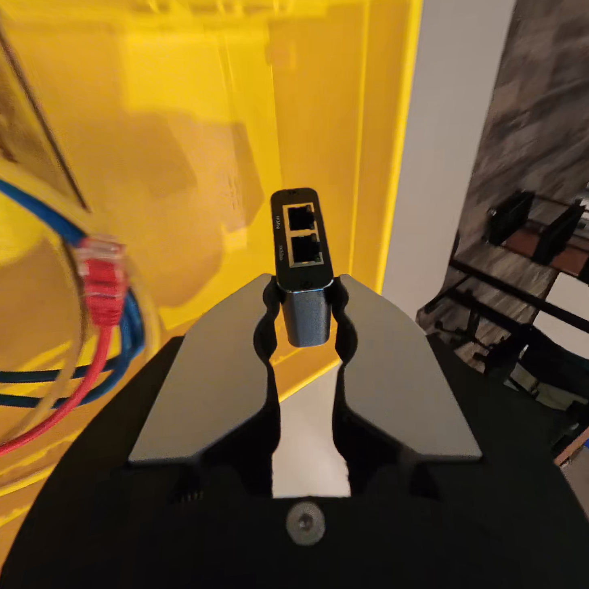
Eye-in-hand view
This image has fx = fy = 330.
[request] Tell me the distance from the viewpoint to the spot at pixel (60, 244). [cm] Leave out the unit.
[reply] 16.3
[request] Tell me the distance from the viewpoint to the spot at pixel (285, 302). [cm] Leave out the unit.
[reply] 12.5
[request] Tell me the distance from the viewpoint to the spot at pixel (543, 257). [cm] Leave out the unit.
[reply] 197.4
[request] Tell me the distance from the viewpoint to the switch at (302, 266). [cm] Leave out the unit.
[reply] 12.1
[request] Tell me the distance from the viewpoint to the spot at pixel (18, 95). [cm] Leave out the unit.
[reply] 15.4
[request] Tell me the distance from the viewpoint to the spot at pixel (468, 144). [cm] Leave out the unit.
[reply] 37.7
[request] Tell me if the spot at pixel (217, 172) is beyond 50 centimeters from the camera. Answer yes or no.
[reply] No
